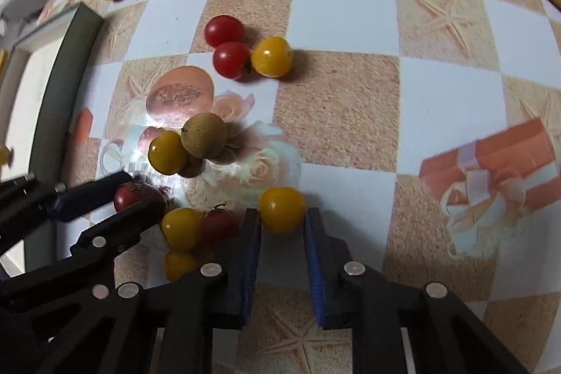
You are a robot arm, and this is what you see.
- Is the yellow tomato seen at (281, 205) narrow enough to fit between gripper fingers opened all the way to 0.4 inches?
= No.
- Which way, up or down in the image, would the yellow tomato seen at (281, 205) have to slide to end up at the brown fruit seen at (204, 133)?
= up
